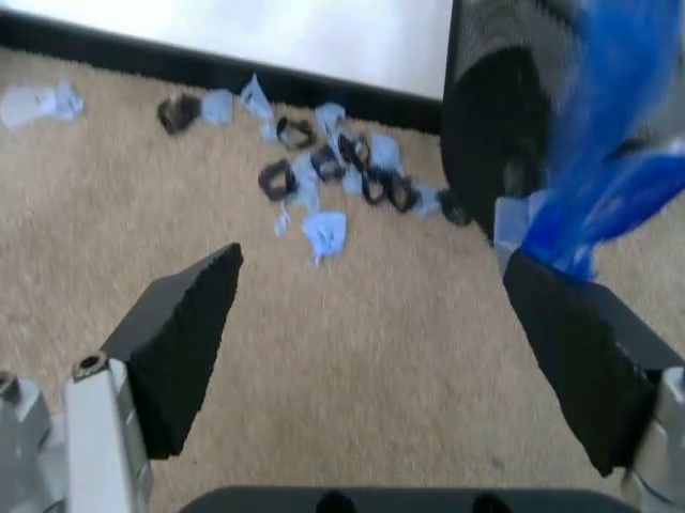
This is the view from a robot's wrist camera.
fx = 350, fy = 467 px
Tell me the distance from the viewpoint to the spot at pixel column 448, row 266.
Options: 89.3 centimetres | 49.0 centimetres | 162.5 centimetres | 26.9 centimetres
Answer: 49.0 centimetres
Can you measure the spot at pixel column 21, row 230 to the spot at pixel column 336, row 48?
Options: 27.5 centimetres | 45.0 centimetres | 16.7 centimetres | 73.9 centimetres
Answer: 45.0 centimetres
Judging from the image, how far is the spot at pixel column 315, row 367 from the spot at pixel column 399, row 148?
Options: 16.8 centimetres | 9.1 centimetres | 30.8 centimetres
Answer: 30.8 centimetres
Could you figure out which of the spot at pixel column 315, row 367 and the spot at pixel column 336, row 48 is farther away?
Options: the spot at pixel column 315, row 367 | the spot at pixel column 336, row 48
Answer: the spot at pixel column 336, row 48
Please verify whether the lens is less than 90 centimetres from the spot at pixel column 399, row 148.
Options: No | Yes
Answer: Yes
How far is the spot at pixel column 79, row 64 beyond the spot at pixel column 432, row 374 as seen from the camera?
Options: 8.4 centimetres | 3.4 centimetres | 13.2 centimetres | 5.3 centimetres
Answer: 13.2 centimetres
